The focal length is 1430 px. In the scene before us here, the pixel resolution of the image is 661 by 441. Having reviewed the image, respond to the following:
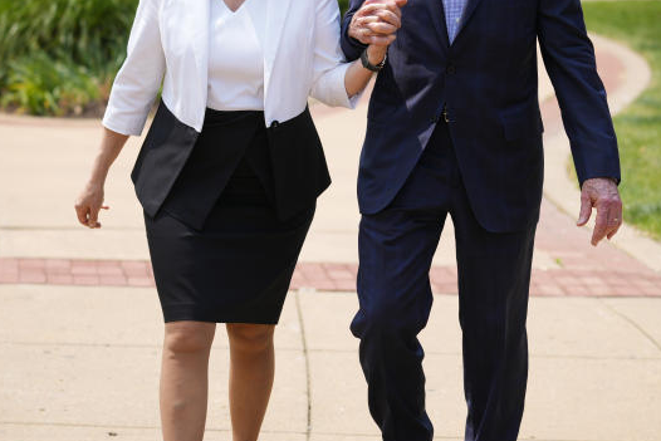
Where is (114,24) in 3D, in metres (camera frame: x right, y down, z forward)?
(-1.82, -1.66, 12.06)

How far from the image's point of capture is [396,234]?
12.3 feet

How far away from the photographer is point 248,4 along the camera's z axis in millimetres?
3787

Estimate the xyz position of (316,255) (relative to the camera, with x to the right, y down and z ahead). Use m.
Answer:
(-0.07, 0.17, 7.07)

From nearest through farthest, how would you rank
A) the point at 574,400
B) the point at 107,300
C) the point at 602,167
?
1. the point at 602,167
2. the point at 574,400
3. the point at 107,300

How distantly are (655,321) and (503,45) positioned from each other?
106 inches

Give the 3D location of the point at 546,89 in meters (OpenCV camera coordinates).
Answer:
(1.83, -1.11, 12.14)

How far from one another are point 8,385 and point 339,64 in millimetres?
1975

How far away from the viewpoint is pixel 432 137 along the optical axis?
3738mm

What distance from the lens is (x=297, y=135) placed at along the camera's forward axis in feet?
12.6

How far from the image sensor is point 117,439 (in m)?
4.66

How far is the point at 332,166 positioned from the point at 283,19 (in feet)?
17.7

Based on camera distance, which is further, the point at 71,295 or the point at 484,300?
the point at 71,295

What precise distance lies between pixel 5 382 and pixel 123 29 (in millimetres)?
7295

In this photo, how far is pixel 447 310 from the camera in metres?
6.22

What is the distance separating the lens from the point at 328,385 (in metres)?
5.22

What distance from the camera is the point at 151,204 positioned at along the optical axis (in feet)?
12.4

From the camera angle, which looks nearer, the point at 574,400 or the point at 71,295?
the point at 574,400

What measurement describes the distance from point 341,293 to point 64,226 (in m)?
1.74

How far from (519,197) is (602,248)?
378 centimetres

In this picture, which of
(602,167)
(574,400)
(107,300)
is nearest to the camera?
(602,167)

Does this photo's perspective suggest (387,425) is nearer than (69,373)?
Yes

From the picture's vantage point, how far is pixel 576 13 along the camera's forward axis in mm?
3736
